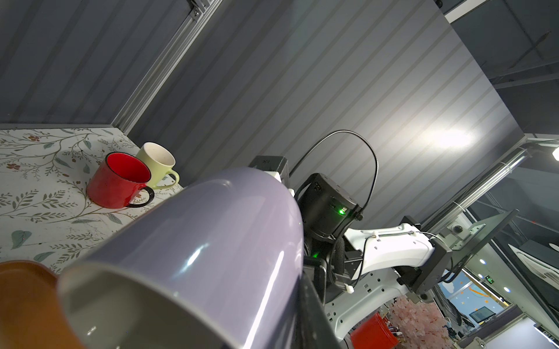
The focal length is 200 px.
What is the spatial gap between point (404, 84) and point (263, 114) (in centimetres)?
46.2

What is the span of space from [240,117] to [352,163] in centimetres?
41.4

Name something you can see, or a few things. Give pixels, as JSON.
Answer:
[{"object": "mug", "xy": [211, 242]}]

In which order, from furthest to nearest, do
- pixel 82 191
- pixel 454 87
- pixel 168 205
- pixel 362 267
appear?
pixel 454 87 > pixel 82 191 > pixel 362 267 > pixel 168 205

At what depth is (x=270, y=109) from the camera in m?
0.65

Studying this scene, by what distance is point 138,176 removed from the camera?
460mm

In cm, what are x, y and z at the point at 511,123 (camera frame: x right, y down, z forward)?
(76.0, -15.8, 64.2)

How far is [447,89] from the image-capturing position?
0.62 meters

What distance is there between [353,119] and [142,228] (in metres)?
0.68

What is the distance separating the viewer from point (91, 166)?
1.512ft

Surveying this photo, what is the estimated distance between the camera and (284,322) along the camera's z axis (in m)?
0.06

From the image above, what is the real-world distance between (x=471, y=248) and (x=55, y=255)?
3.135 feet

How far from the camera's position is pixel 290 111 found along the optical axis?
25.71 inches

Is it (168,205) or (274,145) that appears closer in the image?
(168,205)

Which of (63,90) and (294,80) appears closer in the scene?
(63,90)

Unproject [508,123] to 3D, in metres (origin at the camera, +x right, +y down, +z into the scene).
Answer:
(0.751, -0.158, 0.643)

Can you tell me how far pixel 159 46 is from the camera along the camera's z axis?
57.8 cm

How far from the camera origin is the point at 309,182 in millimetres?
238
